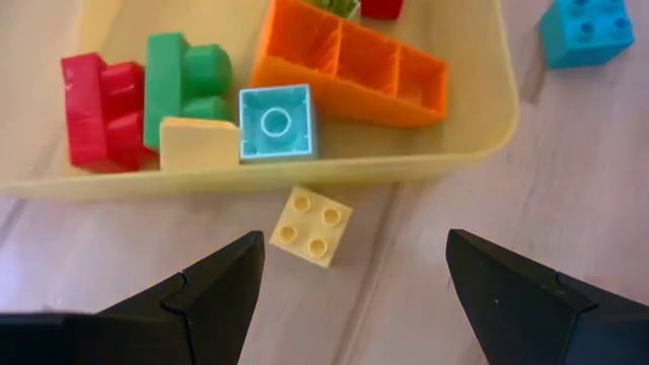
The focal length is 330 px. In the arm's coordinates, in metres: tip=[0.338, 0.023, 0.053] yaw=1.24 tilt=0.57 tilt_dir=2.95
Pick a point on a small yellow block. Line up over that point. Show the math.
Small yellow block: at (311, 224)
Going straight down, the gripper lands at: (358, 248)
Offset right in the image ≈ -0.023 m
Offset up in the image ≈ 0.011 m
Image right, in the arm's axes = (cos(yaw), sin(yaw)) = (cos(1.24), sin(1.24)) = (0.325, 0.946)
Image up, in the arm's axes = (-sin(yaw), cos(yaw)) = (-0.946, 0.325)
Move = offset right · image right + offset up · image up = -0.023 · (0.325, 0.946) + 0.011 · (-0.946, 0.325) = (-0.018, -0.018) m
Target = tip + move = (0.338, 0.023) + (-0.018, -0.018) = (0.320, 0.005) m
Length of the move = √((-0.018)² + (-0.018)²) = 0.025 m
Lined up already (within 0.02 m)? 0.025 ≥ 0.02, so no
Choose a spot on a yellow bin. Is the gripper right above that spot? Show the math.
Yellow bin: at (453, 28)
Going straight down, the gripper lands at: (358, 248)
Offset right in the image ≈ 0.059 m
Offset up in the image ≈ 0.128 m
Image right, in the arm's axes = (cos(yaw), sin(yaw)) = (cos(1.24), sin(1.24)) = (0.325, 0.946)
Image up, in the arm's axes = (-sin(yaw), cos(yaw)) = (-0.946, 0.325)
Move = offset right · image right + offset up · image up = 0.059 · (0.325, 0.946) + 0.128 · (-0.946, 0.325) = (-0.102, 0.097) m
Target = tip + move = (0.338, 0.023) + (-0.102, 0.097) = (0.236, 0.120) m
Length of the move = √((-0.102)² + 0.097²) = 0.141 m
Lined up (within 0.02 m)? 0.141 ≥ 0.02, so no
